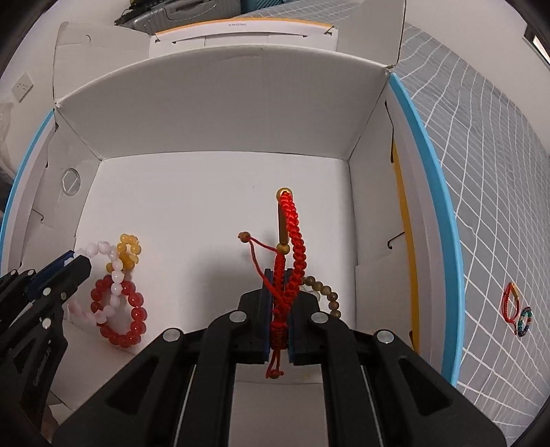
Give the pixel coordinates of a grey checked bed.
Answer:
[498,171]

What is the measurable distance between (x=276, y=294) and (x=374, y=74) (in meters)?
0.159

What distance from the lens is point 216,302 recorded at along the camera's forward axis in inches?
6.42

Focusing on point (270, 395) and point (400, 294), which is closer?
point (400, 294)

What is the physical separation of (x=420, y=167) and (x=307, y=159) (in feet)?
0.451

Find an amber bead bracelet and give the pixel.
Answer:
(128, 250)

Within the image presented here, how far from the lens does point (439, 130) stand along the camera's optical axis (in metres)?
0.279

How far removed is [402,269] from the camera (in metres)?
0.106

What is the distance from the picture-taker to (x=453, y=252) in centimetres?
6.6

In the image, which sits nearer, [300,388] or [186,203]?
[300,388]

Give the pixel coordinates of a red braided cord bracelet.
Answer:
[295,240]

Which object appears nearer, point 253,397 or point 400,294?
point 400,294

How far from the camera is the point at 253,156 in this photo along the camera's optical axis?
212 millimetres

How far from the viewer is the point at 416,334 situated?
81 mm

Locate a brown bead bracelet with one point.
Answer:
(328, 293)

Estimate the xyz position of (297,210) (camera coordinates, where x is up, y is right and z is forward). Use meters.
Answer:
(0.013, 0.015, 0.194)

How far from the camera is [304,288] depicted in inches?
6.65

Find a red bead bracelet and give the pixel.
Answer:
(118, 313)

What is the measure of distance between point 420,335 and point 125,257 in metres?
0.235

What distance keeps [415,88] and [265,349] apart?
545mm

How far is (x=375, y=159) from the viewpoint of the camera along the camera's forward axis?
0.148 metres

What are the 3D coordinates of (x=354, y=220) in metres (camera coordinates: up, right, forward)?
(0.003, 0.070, 0.192)
